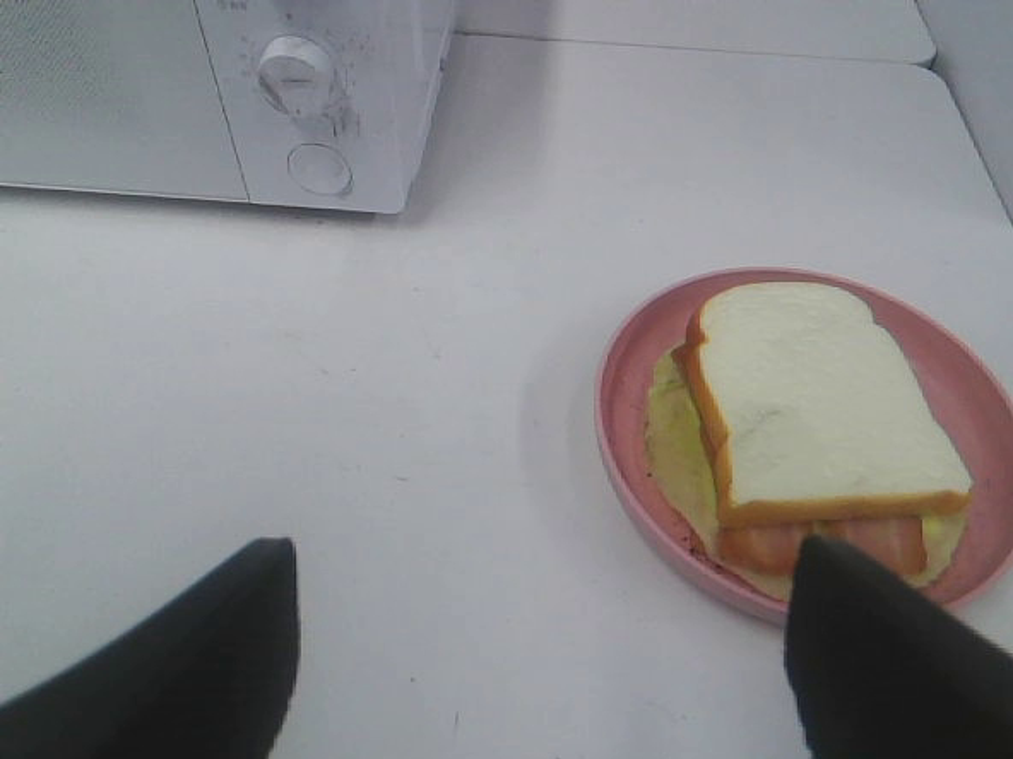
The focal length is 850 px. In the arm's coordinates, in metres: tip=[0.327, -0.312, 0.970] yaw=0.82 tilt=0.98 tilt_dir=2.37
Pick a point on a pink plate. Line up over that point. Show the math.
Pink plate: pixel (1001, 445)
Going straight down, the gripper lands: below the picture
Gap right in the picture ~ 0.234 m
Gap up in the picture ~ 0.168 m
Picture right, in the arm's axes = (cos(yaw), sin(yaw)) = (cos(0.82), sin(0.82)) = (0.682, 0.731)
Picture up, in the arm's axes = (-sin(yaw), cos(yaw)) = (-0.731, 0.682)
Move = gap right * picture right + gap up * picture up = 0.234 * (0.682, 0.731) + 0.168 * (-0.731, 0.682) = (0.037, 0.286) m
Target = tip + move = (0.327, -0.312) + (0.037, 0.286) = (0.364, -0.026) m
Length of the move = sqrt(0.037**2 + 0.286**2) = 0.288 m
Already lined up (within 0.02 m)? 0.288 >= 0.02, so no
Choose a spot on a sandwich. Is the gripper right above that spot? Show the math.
Sandwich: pixel (822, 419)
Going straight down, the gripper lands: below the picture
Gap right in the picture ~ 0.135 m
Gap up in the picture ~ 0.160 m
Picture right, in the arm's axes = (cos(yaw), sin(yaw)) = (cos(0.82), sin(0.82)) = (0.682, 0.731)
Picture up, in the arm's axes = (-sin(yaw), cos(yaw)) = (-0.731, 0.682)
Move = gap right * picture right + gap up * picture up = 0.135 * (0.682, 0.731) + 0.160 * (-0.731, 0.682) = (-0.025, 0.208) m
Target = tip + move = (0.327, -0.312) + (-0.025, 0.208) = (0.302, -0.104) m
Length of the move = sqrt((-0.025)**2 + 0.208**2) = 0.209 m
Lined up (within 0.02 m)? 0.209 >= 0.02, so no
